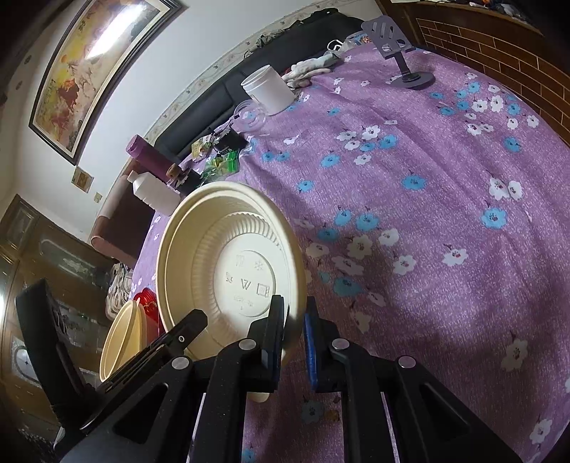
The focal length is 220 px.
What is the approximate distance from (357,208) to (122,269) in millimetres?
2491

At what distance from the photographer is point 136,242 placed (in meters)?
1.277

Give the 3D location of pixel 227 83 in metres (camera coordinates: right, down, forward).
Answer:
(-0.427, -1.091, 1.138)

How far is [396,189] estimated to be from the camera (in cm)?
19.7

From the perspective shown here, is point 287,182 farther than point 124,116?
No

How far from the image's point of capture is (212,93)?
1193 millimetres

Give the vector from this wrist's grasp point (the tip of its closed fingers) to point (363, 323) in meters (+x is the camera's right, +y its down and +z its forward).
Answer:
(0.049, 0.018, 0.011)

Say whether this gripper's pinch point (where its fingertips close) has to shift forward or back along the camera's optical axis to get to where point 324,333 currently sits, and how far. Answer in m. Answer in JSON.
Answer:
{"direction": "back", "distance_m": 0.042}

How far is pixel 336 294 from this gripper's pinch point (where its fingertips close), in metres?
0.045

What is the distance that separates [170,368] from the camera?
0.200 ft

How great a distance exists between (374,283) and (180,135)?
1724 mm

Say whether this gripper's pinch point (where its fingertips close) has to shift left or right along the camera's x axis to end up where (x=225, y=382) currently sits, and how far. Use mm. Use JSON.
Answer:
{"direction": "left", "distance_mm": 21}

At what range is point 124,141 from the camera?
1449 mm

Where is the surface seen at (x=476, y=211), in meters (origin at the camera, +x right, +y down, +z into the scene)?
(0.160, -0.029, 0.137)

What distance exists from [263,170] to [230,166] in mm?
102

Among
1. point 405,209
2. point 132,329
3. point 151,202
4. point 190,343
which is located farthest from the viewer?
point 151,202

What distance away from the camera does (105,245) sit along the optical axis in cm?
107.5

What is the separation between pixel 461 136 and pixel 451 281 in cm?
15.4

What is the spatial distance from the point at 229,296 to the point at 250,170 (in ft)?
0.824

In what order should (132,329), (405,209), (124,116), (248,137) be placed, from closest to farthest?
1. (405,209)
2. (132,329)
3. (248,137)
4. (124,116)

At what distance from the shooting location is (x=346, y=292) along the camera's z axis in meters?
0.155

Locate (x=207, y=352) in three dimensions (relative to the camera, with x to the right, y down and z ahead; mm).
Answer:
(-69, 89, 157)

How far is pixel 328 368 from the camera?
6.9 centimetres

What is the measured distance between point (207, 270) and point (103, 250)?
1516 millimetres

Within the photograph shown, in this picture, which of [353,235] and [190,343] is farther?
[353,235]

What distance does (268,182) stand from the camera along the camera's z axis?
311 mm

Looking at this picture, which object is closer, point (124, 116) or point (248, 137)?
point (248, 137)
